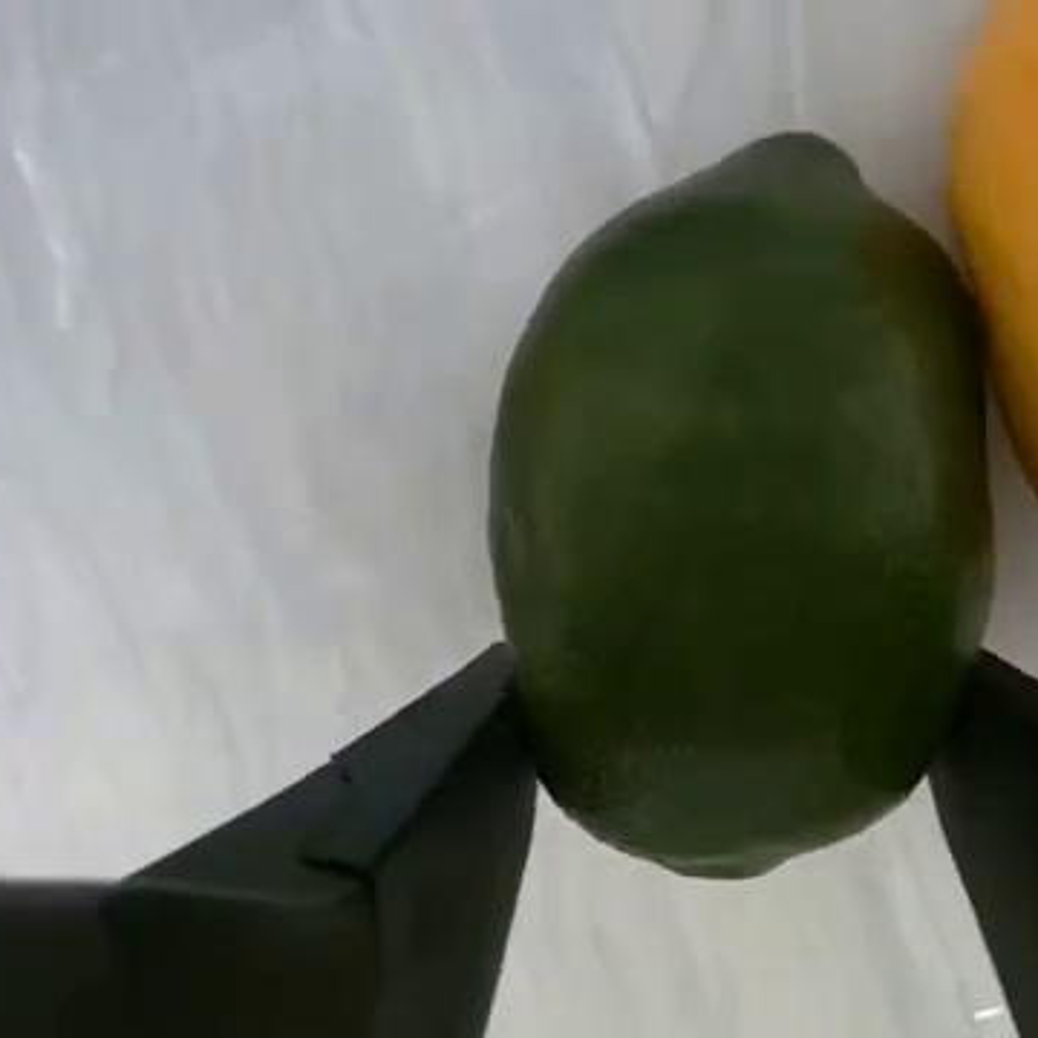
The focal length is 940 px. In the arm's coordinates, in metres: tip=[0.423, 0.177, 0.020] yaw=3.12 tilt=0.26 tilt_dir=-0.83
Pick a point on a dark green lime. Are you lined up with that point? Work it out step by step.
Dark green lime: at (736, 494)
Spot straight below the gripper: (745, 690)
Offset right in the image ≈ 0.001 m
Offset up in the image ≈ 0.026 m
Image right, in the arm's axes = (cos(yaw), sin(yaw)) = (cos(3.12), sin(3.12)) = (-1.000, 0.022)
Image up, in the arm's axes = (-sin(yaw), cos(yaw)) = (-0.022, -1.000)
Move = offset right × image right + offset up × image up = 0.001 × (-1.000, 0.022) + 0.026 × (-0.022, -1.000) = (-0.002, -0.026) m
Goal = tip + move = (0.423, 0.177) + (-0.002, -0.026) = (0.421, 0.151) m
Length of the move = √((-0.002)² + (-0.026)²) = 0.026 m
Lined up (within 0.02 m)? 0.026 ≥ 0.02, so no
